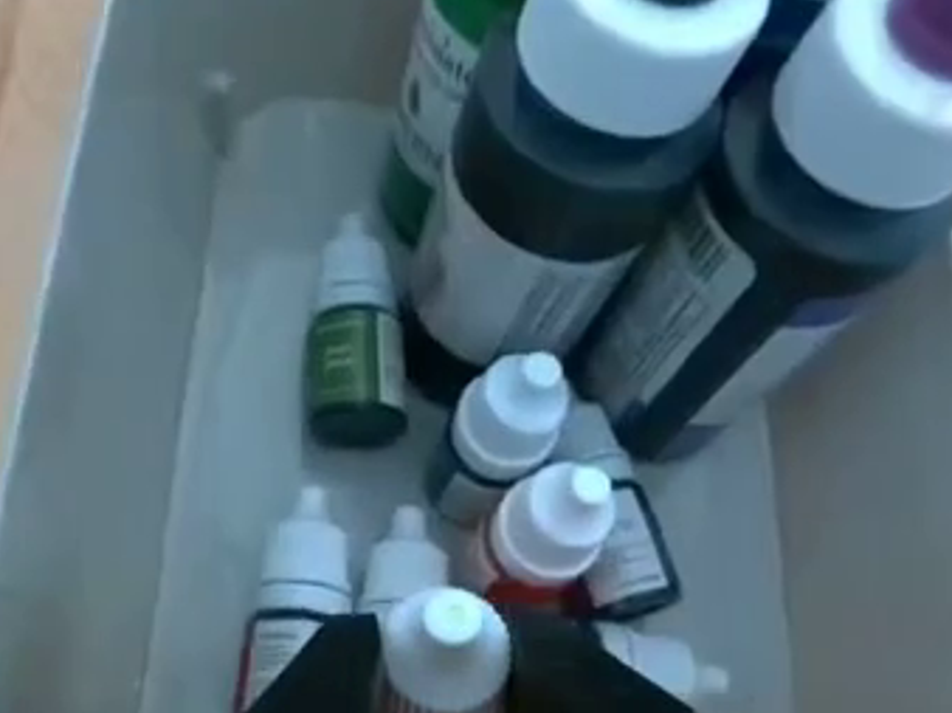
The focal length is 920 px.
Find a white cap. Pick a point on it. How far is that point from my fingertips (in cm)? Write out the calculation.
Where the fingertips would meet: pixel (439, 641), depth ≈ 10.9 cm
White cap: pixel (632, 57), depth ≈ 11.0 cm
Forward = object depth - fingertip depth = 11.0 - 10.9 = 0.1 cm
Right of the fingertips ≈ 2.4 cm
Down from the fingertips ≈ -7.0 cm
Total distance = sqrt(forward^2 + right^2 + down^2) = sqrt(0.1^2 + 2.4^2 + (-7.0)^2) = 7.4 cm
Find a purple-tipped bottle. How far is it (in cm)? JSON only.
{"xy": [863, 139], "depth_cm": 10.9}
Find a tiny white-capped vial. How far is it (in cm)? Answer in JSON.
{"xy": [443, 624], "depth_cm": 9.3}
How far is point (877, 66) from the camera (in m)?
0.10
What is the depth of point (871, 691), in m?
0.15
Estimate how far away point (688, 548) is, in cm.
18.4
